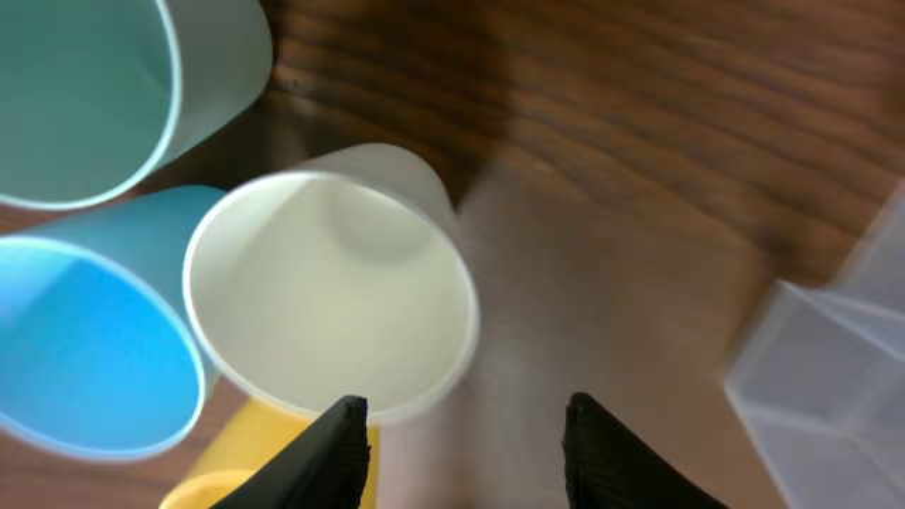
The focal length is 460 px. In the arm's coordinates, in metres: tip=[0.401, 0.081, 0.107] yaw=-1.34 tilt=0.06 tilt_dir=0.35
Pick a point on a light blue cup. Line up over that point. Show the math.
Light blue cup: at (108, 376)
Where the gripper would land: (453, 325)
Gap right in the image ≈ -0.121 m
Gap up in the image ≈ -0.035 m
Image right, in the arm's axes = (cos(yaw), sin(yaw)) = (cos(-1.34), sin(-1.34)) = (0.229, -0.973)
Image up, in the arm's axes = (-sin(yaw), cos(yaw)) = (0.973, 0.229)
Move = gap right × image right + gap up × image up = -0.121 × (0.229, -0.973) + (-0.035) × (0.973, 0.229) = (-0.062, 0.110) m
Goal = tip + move = (0.401, 0.081) + (-0.062, 0.110) = (0.339, 0.191) m
Distance to move = √((-0.062)² + 0.110²) = 0.126 m
Lined up before the move (within 0.02 m)? 0.126 ≥ 0.02, so no
